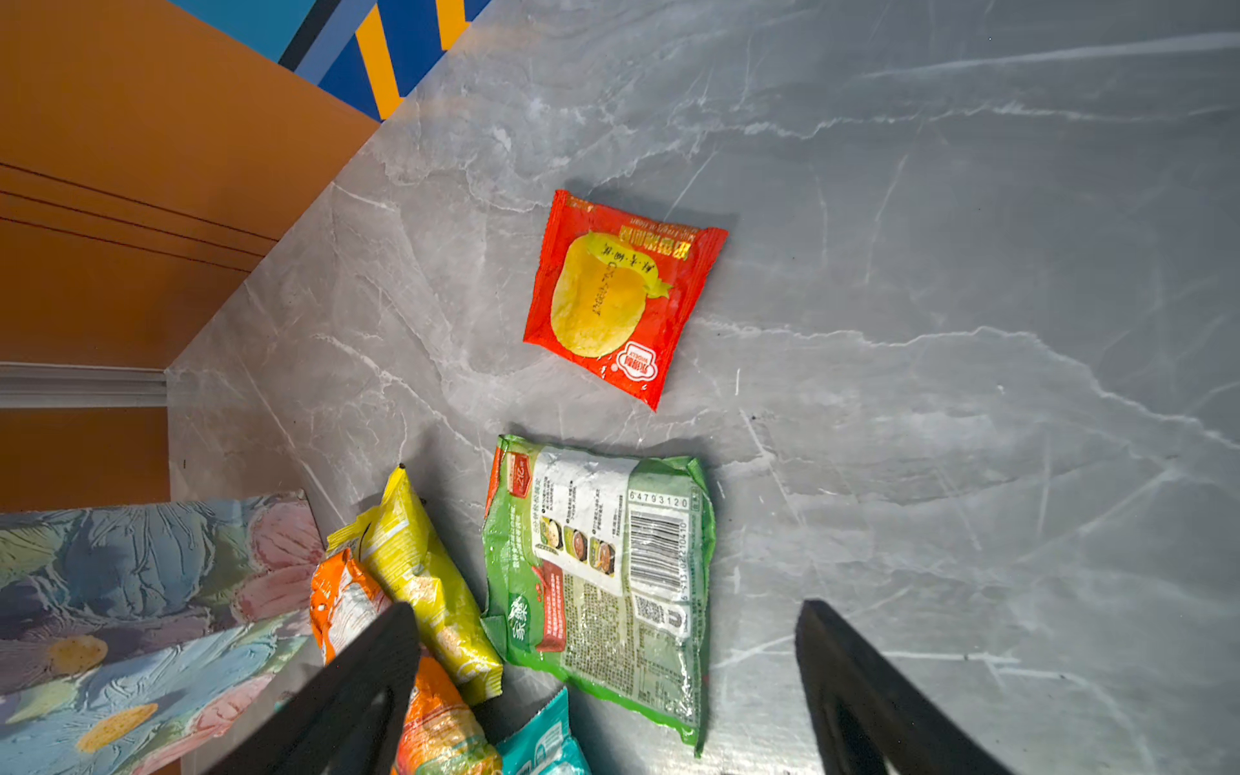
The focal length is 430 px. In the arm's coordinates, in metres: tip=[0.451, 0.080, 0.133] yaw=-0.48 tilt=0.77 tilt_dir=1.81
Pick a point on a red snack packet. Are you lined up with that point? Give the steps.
Red snack packet: at (622, 267)
Spot straight below the gripper: (752, 521)
Offset right in the image ≈ -0.058 m
Offset up in the image ≈ 0.114 m
Image right, in the arm's axes = (cos(yaw), sin(yaw)) = (cos(-0.48), sin(-0.48)) = (0.887, -0.462)
Image up, in the arm's axes = (-sin(yaw), cos(yaw)) = (0.462, 0.887)
Move = offset right × image right + offset up × image up = -0.058 × (0.887, -0.462) + 0.114 × (0.462, 0.887) = (0.001, 0.128) m
New position = tip + move = (0.451, 0.080) + (0.001, 0.128) = (0.452, 0.208) m
Distance to move = √(0.001² + 0.128²) = 0.128 m
Lined up (within 0.02 m)? 0.128 ≥ 0.02, so no
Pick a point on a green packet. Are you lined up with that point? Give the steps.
Green packet: at (600, 528)
Spot straight below the gripper: (752, 521)
Offset right in the image ≈ -0.072 m
Offset up in the image ≈ -0.009 m
Image right, in the arm's axes = (cos(yaw), sin(yaw)) = (cos(-0.48), sin(-0.48)) = (0.887, -0.462)
Image up, in the arm's axes = (-sin(yaw), cos(yaw)) = (0.462, 0.887)
Move = offset right × image right + offset up × image up = -0.072 × (0.887, -0.462) + (-0.009) × (0.462, 0.887) = (-0.068, 0.025) m
New position = tip + move = (0.451, 0.080) + (-0.068, 0.025) = (0.383, 0.105) m
Distance to move = √((-0.068)² + 0.025²) = 0.072 m
Lined up (within 0.02 m)? 0.072 ≥ 0.02, so no
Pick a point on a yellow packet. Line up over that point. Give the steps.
Yellow packet: at (394, 542)
Spot straight below the gripper: (752, 521)
Offset right in the image ≈ -0.207 m
Offset up in the image ≈ -0.030 m
Image right, in the arm's axes = (cos(yaw), sin(yaw)) = (cos(-0.48), sin(-0.48)) = (0.887, -0.462)
Image up, in the arm's axes = (-sin(yaw), cos(yaw)) = (0.462, 0.887)
Move = offset right × image right + offset up × image up = -0.207 × (0.887, -0.462) + (-0.030) × (0.462, 0.887) = (-0.197, 0.069) m
New position = tip + move = (0.451, 0.080) + (-0.197, 0.069) = (0.254, 0.149) m
Distance to move = √((-0.197)² + 0.069²) = 0.209 m
Already lined up (within 0.02 m)? 0.209 ≥ 0.02, so no
